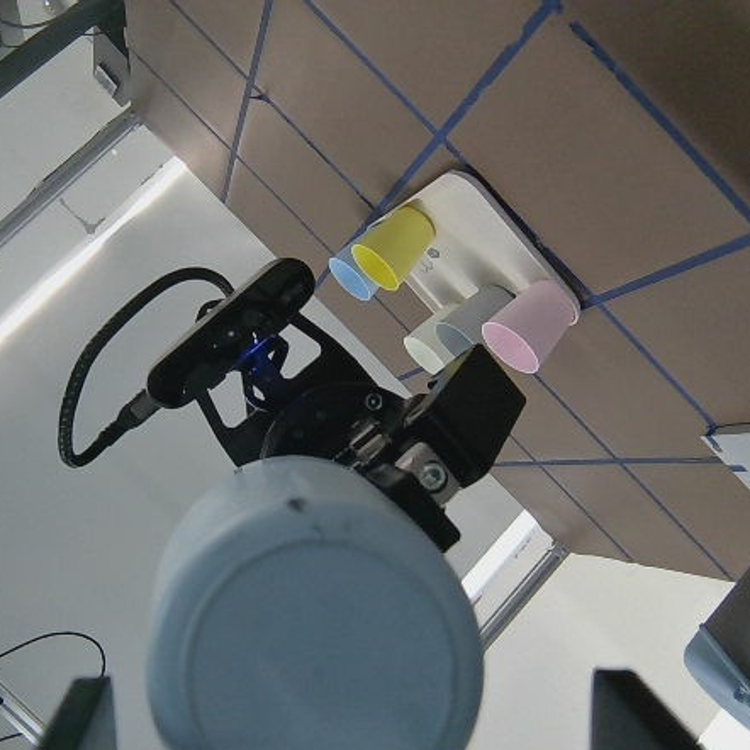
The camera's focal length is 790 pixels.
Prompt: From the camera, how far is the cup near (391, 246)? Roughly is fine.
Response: About 38 inches

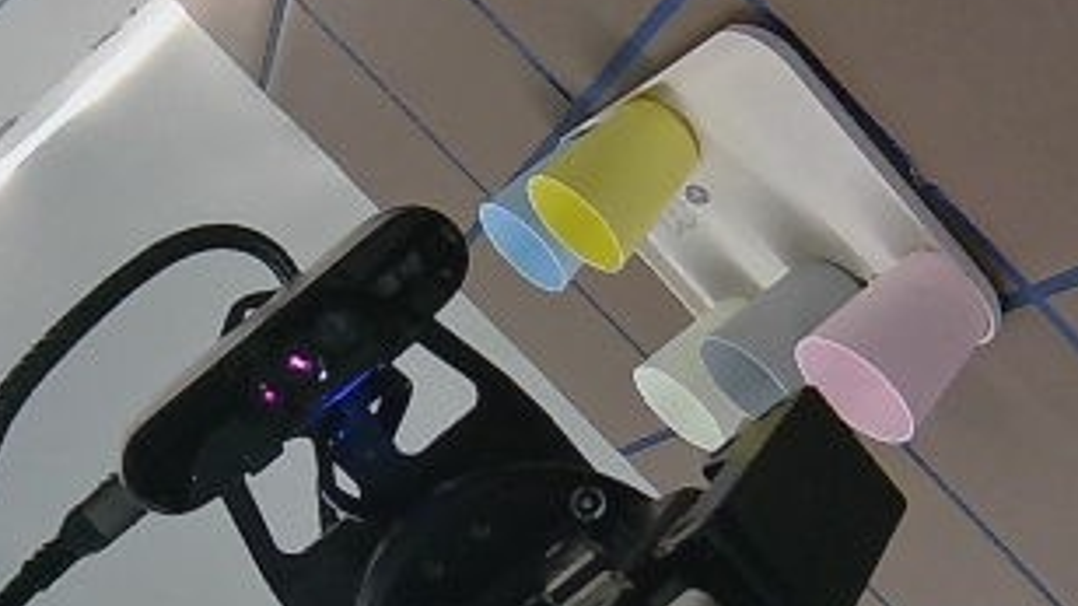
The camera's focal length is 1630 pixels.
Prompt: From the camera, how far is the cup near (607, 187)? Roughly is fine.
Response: About 38 inches

